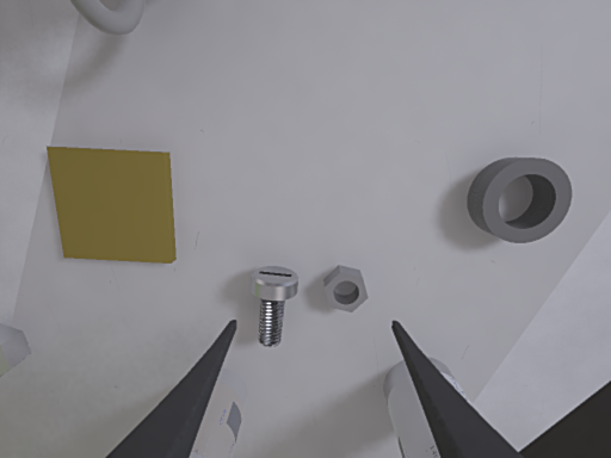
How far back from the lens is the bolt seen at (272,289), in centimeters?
around 18.1 centimeters
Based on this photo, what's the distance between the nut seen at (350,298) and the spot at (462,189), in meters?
around 0.101 meters
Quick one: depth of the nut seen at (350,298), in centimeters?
around 20.7 centimeters
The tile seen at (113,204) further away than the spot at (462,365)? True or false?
false
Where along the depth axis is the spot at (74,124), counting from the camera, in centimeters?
around 18.9 centimeters
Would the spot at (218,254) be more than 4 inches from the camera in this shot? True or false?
true
